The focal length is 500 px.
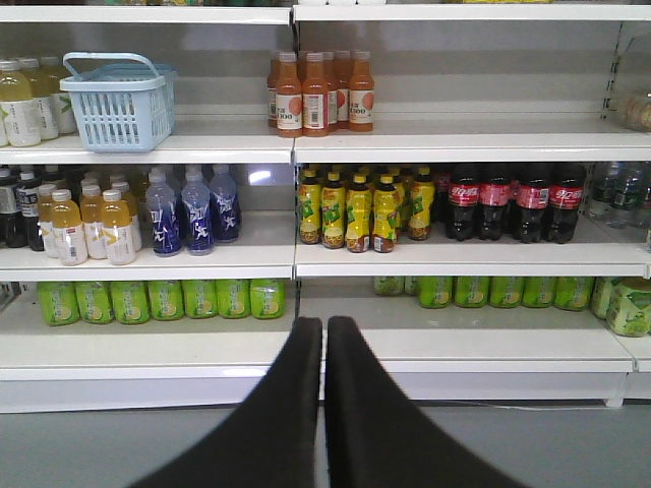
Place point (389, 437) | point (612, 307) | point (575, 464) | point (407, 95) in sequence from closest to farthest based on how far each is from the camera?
point (389, 437)
point (575, 464)
point (612, 307)
point (407, 95)

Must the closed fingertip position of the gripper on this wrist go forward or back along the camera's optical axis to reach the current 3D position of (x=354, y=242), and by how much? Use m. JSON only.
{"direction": "forward", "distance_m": 1.010}

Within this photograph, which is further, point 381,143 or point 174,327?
point 174,327

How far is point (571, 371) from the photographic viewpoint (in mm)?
1187

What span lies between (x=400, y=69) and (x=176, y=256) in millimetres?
807

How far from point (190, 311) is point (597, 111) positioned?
4.370 ft

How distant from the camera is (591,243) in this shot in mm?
1183

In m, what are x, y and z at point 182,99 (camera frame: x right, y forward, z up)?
(-0.406, 1.444, 0.372)

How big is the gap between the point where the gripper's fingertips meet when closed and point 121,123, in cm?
108.3

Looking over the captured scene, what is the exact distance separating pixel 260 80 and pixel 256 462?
57.09 inches

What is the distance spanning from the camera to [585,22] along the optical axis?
4.527ft

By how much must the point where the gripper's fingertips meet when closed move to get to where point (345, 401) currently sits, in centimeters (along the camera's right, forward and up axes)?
(0.3, -3.7, 0.2)

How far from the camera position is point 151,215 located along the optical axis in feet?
4.158

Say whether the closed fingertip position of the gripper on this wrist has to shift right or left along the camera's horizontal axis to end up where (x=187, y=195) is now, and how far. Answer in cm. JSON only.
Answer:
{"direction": "left", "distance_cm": 34.4}

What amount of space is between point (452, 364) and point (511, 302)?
10.83 inches

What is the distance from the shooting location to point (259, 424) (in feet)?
0.242

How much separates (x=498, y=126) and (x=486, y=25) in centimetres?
28.0

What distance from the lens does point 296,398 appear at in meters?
0.081

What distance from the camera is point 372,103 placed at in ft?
4.307

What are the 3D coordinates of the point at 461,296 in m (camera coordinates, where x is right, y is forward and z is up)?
(0.359, 1.322, -0.178)

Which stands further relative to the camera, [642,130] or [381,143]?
[642,130]

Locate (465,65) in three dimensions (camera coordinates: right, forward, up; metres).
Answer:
(0.399, 1.430, 0.463)

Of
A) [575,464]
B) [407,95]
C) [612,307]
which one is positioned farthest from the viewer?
[407,95]

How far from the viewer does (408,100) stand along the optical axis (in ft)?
4.804

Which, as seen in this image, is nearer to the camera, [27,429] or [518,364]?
[518,364]

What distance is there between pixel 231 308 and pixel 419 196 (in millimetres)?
666

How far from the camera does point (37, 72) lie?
1163 millimetres
